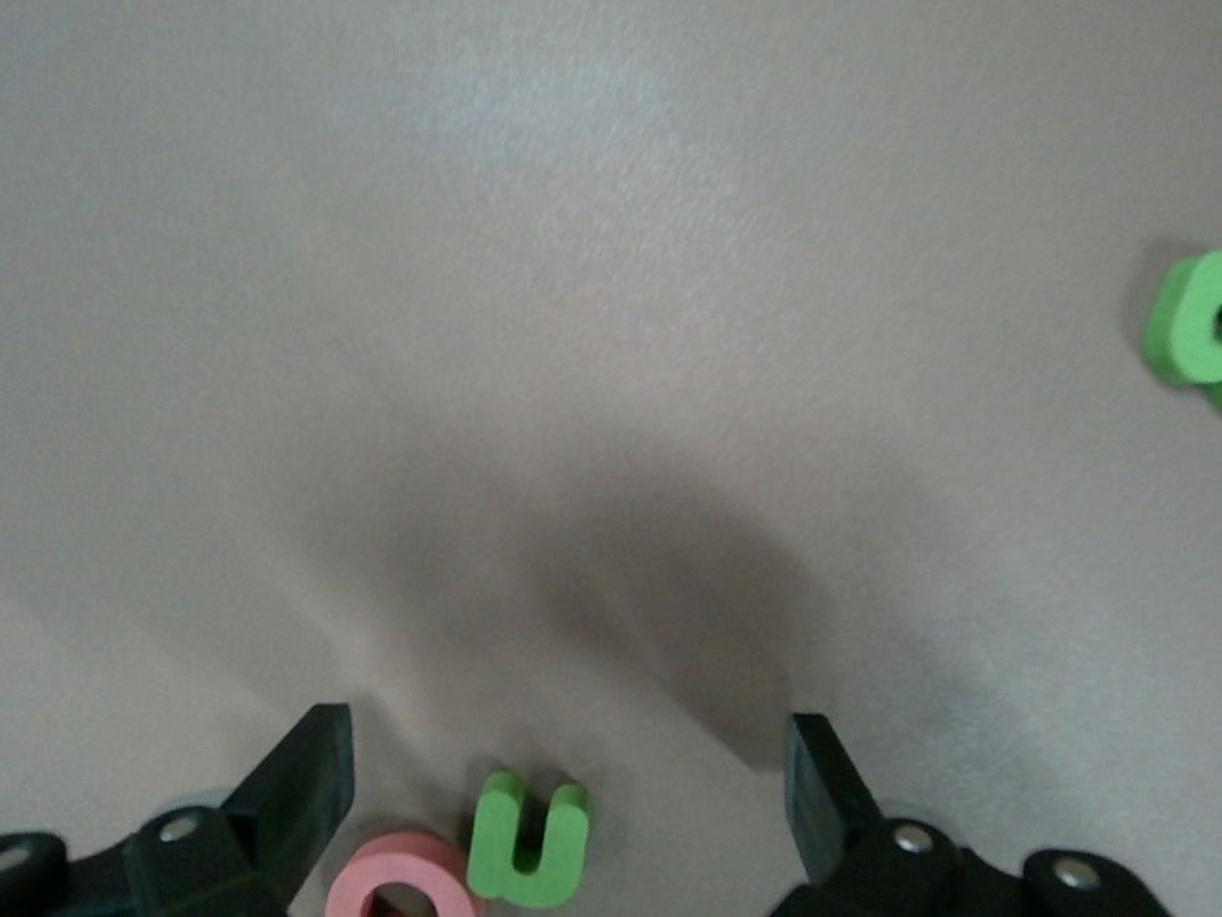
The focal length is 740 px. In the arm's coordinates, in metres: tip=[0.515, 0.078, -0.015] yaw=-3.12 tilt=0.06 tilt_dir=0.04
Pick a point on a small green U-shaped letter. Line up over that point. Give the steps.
Small green U-shaped letter: pixel (527, 877)
Spot straight below the gripper: (570, 746)
Error right in the image ≈ -0.007 m
Error up in the image ≈ -0.021 m
Image right, in the arm's axes = (cos(yaw), sin(yaw)) = (cos(-3.12), sin(-3.12)) = (-1.000, -0.022)
Image up, in the arm's axes = (-sin(yaw), cos(yaw)) = (0.022, -1.000)
Move = error right * image right + error up * image up = -0.007 * (-1.000, -0.022) + (-0.021) * (0.022, -1.000) = (0.007, 0.021) m
Goal = tip + move = (0.515, 0.078) + (0.007, 0.021) = (0.522, 0.099) m
Length of the move = sqrt(0.007^2 + 0.021^2) = 0.022 m
Lined up already (within 0.02 m)? 0.022 >= 0.02, so no
